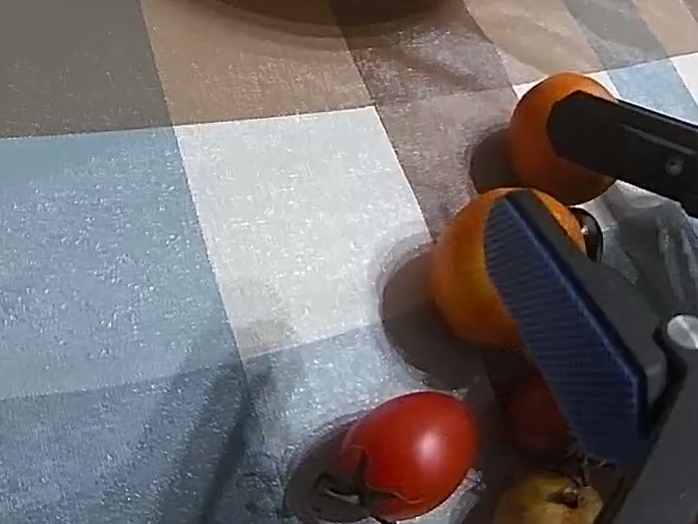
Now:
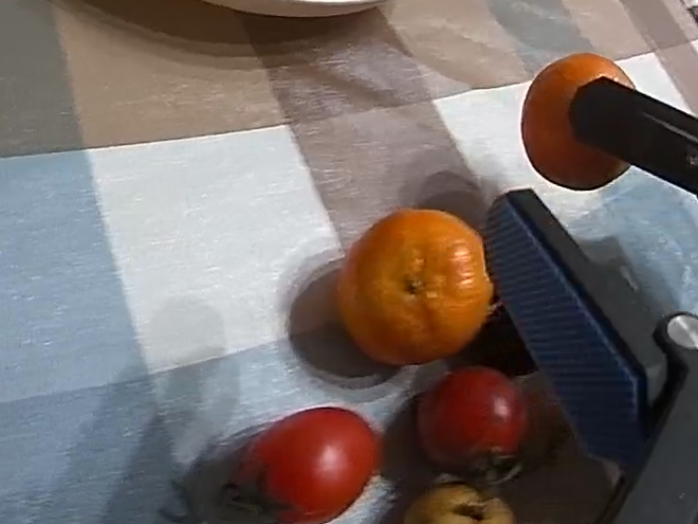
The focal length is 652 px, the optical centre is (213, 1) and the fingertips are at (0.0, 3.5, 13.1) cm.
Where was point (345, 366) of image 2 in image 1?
[436, 353]
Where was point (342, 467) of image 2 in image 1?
[442, 455]
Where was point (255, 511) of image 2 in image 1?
[352, 503]
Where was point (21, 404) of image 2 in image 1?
[105, 393]
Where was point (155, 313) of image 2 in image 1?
[247, 296]
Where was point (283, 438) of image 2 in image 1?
[379, 426]
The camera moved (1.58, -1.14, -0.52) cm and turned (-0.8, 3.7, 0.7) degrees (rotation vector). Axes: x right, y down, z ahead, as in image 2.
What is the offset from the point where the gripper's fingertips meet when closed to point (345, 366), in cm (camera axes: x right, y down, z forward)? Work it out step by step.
In image 1: (436, 353)
Lens distortion: too large to triangulate
Estimated depth ≈ 17.5 cm
Right of the camera ≈ 4.1 cm
Down from the camera ≈ 11.3 cm
From the fingertips = (right, down, depth) - fingertips = (4.1, 11.3, 17.5) - (0.0, 3.5, 13.1) = (4.1, 7.8, 4.4) cm
Is that point where the fingertips would close? no
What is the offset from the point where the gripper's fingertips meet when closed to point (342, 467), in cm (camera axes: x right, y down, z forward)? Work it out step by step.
In image 1: (442, 455)
Lens distortion: too large to triangulate
Estimated depth ≈ 12.6 cm
Right of the camera ≈ 3.1 cm
Down from the camera ≈ 11.3 cm
From the fingertips = (right, down, depth) - fingertips = (3.1, 11.3, 12.6) - (0.0, 3.5, 13.1) = (3.1, 7.8, -0.5) cm
Is that point where the fingertips would close? no
